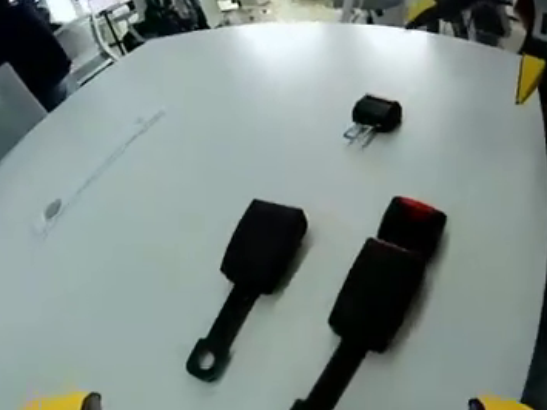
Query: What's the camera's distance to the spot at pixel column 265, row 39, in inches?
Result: around 25.5 inches
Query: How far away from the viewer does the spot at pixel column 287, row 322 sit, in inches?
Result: around 9.1 inches
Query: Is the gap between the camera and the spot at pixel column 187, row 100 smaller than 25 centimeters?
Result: no
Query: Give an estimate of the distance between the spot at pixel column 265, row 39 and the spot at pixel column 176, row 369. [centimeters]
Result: around 64.8 centimeters
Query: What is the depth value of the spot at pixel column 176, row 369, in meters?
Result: around 0.223 meters
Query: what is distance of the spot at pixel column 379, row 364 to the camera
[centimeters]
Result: around 19.7 centimeters
